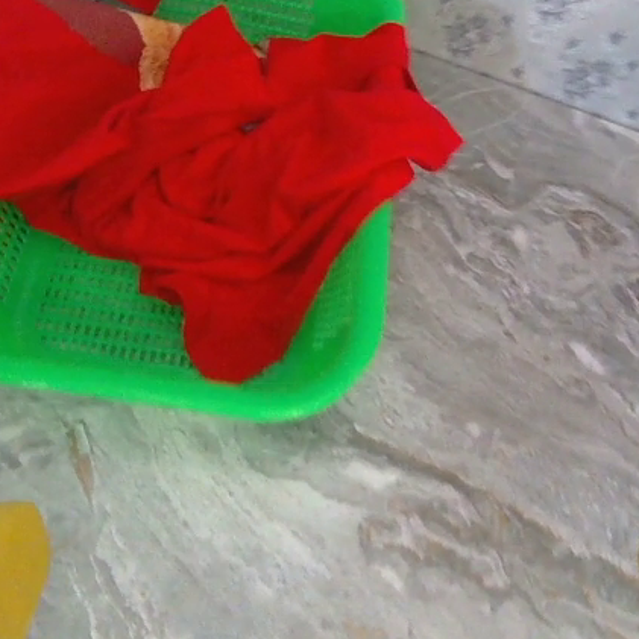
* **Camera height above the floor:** 39.8 centimeters
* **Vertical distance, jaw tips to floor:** 30.1 centimeters
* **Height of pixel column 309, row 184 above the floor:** 9.0 centimeters
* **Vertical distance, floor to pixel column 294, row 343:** 1.9 centimeters
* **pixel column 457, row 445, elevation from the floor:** 0.0 centimeters
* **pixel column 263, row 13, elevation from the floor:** 4.1 centimeters
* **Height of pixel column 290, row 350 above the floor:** 1.7 centimeters
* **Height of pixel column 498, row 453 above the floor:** 0.0 centimeters
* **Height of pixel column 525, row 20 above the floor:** 6.4 centimeters
